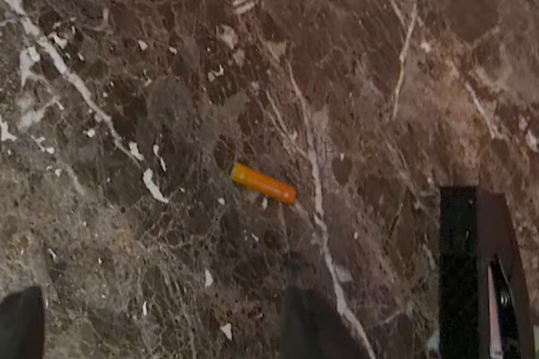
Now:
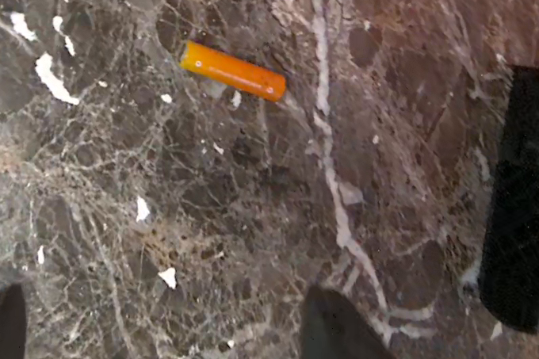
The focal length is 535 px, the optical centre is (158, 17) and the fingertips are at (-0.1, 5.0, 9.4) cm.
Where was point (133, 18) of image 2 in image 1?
[200, 147]
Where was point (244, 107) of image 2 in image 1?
[270, 209]
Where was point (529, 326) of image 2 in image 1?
out of view
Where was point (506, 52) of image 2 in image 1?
[433, 177]
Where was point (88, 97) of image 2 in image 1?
[173, 198]
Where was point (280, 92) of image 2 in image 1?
[292, 197]
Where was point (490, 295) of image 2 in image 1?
[447, 356]
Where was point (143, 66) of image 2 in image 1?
[206, 179]
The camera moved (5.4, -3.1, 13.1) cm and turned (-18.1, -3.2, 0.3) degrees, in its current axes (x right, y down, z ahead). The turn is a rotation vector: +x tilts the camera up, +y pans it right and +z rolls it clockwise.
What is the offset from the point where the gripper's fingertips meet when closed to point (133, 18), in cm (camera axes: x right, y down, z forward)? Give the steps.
In image 1: (200, 147)
Lens distortion: small
Corrected for the turn = (200, 147) rotated by (18.1, 3.2, -0.3) degrees = (229, -25)
Disparity in x = 229 - 133 = 96 px
Pixels from centre = 229 - 158 = 71 px
Depth = (focal length × move right - pixels from centre × move ahead) / disparity = (535 × 5.4 - 71 × 13.1) / 96 = (2889 - 930.1) / 96 = 1958.9 / 96 = 20.4 cm
Right of the camera = (x - centre x) × depth / focal length = (133 - 158) × 20.4 / 535 = -1.0 cm
Down from the camera = (y - centre y) × depth / focal length = (18 - 17) × 20.4 / 535 = 0.0 cm
From the fingertips = (right, down, depth) - fingertips = (-1.0, 0.0, 20.4) - (-0.1, 5.0, 9.4) = (-0.9, -5.0, 11.0) cm
Between the fingers? no
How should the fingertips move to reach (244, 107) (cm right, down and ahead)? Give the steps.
In image 1: (270, 209)
Lens distortion: small, but non-square pixels can throw off triangulation
Depth ≈ 21.6 cm
Right of the camera ≈ 3.5 cm
Down from the camera ≈ 3.4 cm
From the fingertips = (right, down, depth) - fingertips = (3.5, 3.4, 21.6) - (-0.1, 5.0, 9.4) = (3.6, -1.6, 12.2) cm
Between the fingers? no
